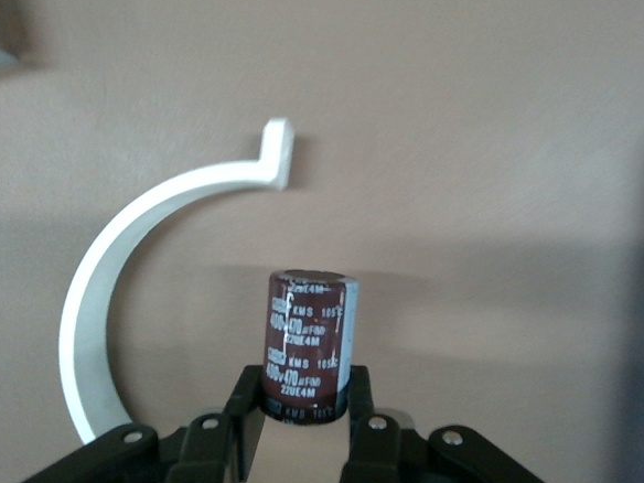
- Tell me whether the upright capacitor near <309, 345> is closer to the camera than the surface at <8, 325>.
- yes
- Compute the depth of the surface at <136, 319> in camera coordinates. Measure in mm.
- 208 millimetres
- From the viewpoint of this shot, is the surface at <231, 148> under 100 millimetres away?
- no
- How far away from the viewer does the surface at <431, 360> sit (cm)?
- 20.0 centimetres
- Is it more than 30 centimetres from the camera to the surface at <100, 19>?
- no
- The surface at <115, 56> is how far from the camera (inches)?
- 7.9 inches
